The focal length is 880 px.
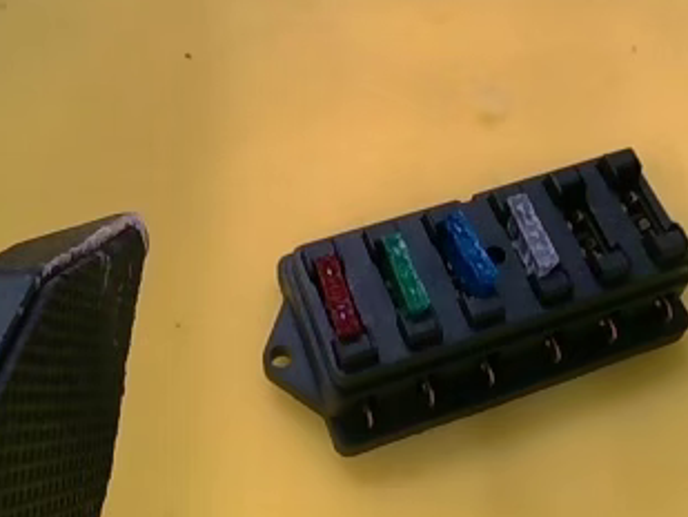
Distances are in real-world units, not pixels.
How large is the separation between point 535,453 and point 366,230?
0.220 ft

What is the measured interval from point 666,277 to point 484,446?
59mm

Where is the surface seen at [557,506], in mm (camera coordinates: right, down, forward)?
(49, 57, 204)

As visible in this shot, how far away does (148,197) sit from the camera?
0.239 metres

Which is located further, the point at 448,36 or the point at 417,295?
the point at 448,36

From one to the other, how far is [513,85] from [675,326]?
8.8 cm

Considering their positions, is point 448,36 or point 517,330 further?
point 448,36

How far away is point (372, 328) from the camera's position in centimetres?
19.0

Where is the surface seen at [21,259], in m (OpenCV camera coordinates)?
(-0.030, 0.000, 0.080)

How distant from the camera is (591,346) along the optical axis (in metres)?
0.204

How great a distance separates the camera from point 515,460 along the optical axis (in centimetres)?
21.0

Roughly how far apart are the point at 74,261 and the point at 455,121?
0.181 metres

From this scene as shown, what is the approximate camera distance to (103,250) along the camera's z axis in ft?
0.294

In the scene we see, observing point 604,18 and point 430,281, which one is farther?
point 604,18

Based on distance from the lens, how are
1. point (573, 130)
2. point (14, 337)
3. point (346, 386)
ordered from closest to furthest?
point (14, 337), point (346, 386), point (573, 130)

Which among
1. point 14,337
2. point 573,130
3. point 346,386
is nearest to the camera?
point 14,337

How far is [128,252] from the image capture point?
0.097 m

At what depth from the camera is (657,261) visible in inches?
7.76

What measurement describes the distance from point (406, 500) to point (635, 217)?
86mm

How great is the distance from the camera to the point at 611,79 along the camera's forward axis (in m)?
0.257

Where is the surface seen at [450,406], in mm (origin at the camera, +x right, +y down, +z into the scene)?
(24, 33, 198)

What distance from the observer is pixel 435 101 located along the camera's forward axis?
0.252 m

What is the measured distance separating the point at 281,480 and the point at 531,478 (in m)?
0.058
